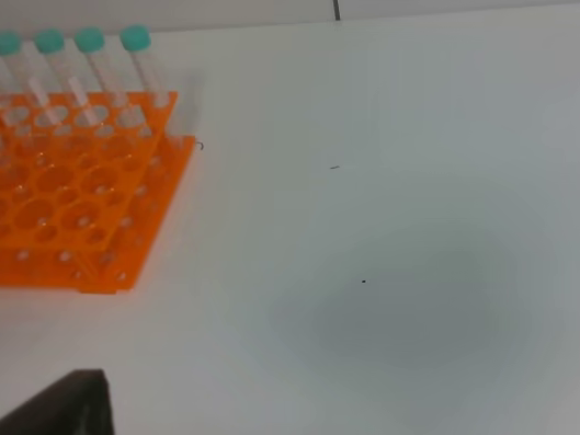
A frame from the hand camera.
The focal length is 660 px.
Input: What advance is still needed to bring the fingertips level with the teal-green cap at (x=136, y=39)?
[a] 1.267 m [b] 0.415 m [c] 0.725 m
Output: [b]
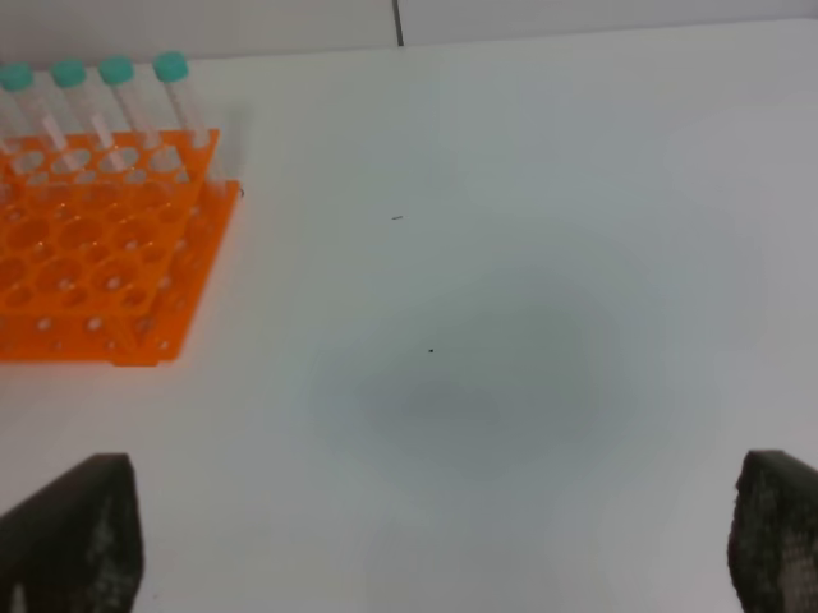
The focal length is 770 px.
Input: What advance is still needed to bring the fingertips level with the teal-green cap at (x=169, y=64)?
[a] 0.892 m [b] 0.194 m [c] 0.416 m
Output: [c]
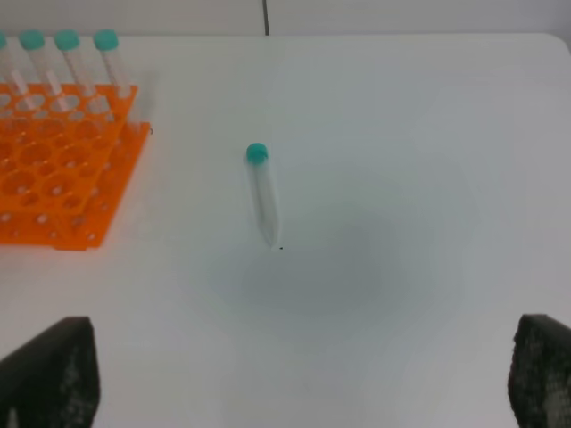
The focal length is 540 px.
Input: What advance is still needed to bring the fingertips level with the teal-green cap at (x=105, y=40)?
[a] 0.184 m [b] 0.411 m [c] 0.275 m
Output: [b]
